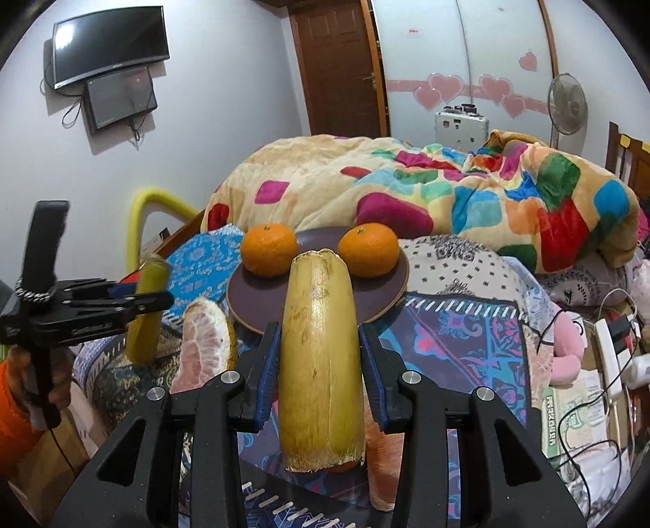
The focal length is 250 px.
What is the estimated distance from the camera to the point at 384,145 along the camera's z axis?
86.9 cm

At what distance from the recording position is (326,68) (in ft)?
6.632

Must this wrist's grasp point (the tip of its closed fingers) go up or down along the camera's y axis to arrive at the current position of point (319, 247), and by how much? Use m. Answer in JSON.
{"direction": "up", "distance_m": 0.064}

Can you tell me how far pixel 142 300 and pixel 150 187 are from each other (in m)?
1.289

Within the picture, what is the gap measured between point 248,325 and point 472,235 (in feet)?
1.449

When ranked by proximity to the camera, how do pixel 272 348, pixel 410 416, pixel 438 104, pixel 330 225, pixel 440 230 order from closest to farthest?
pixel 410 416
pixel 272 348
pixel 440 230
pixel 330 225
pixel 438 104

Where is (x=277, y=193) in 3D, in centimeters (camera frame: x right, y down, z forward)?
(-10.3, -19.4, 62.0)

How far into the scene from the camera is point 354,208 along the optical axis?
48.6 centimetres

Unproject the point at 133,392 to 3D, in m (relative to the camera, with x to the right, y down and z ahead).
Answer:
(-0.183, 0.122, 0.176)

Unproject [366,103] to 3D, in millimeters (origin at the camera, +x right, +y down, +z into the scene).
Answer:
(496, -1695, 2136)

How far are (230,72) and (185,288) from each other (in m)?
1.957

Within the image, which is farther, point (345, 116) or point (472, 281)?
point (345, 116)

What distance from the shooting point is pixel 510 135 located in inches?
25.98

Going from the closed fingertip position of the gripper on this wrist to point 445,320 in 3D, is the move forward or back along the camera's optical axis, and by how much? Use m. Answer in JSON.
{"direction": "forward", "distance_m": 0.073}

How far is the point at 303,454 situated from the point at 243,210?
2.299 feet

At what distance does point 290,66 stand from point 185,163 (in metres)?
1.853

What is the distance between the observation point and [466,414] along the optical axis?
60 millimetres

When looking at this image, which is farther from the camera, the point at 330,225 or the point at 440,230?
the point at 330,225

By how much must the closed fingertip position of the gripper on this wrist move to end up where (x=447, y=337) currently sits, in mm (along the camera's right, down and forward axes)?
(110, 22, 61)

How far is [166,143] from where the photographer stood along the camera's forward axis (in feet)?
3.700

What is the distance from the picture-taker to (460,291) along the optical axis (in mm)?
222

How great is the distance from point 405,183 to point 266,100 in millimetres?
1994

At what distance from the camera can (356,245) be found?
0.244m

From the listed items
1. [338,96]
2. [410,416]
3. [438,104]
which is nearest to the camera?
[410,416]

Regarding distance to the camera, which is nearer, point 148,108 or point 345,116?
point 148,108

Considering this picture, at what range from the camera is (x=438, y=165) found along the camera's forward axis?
2.549 ft

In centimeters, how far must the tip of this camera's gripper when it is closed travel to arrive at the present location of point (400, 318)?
11.4
